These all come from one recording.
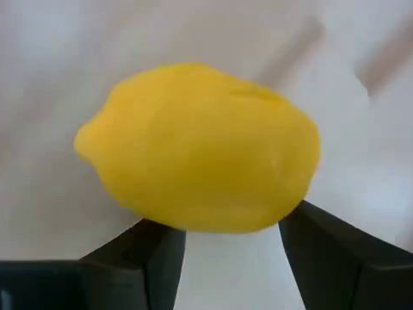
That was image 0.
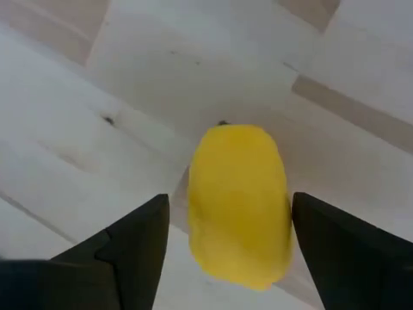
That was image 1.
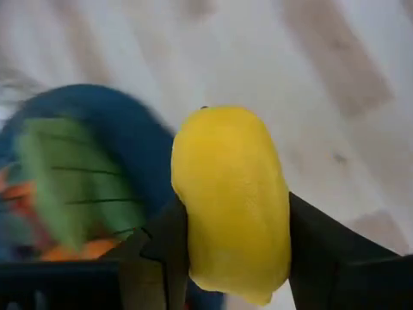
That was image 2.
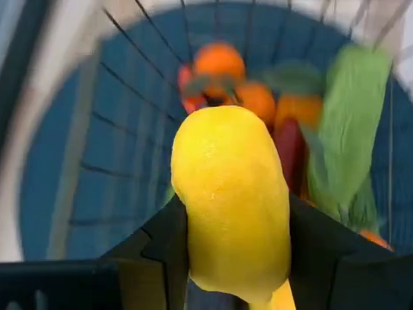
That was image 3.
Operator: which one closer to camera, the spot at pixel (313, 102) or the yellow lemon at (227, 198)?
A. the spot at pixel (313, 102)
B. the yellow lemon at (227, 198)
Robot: B
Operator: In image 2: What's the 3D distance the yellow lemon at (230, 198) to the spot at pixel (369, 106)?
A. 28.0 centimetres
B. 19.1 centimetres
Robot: B
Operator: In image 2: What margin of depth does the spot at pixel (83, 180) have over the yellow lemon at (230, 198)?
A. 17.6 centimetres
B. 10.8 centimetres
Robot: A
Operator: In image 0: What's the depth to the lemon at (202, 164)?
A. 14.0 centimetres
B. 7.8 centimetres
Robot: B
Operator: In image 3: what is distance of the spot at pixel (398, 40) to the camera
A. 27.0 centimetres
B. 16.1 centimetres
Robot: A
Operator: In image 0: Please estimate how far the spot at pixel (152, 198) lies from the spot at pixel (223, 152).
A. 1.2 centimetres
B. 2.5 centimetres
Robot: B
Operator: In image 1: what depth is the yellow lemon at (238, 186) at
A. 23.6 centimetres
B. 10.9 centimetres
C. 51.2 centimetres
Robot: B
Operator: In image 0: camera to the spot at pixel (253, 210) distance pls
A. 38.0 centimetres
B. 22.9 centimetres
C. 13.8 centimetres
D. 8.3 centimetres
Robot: D
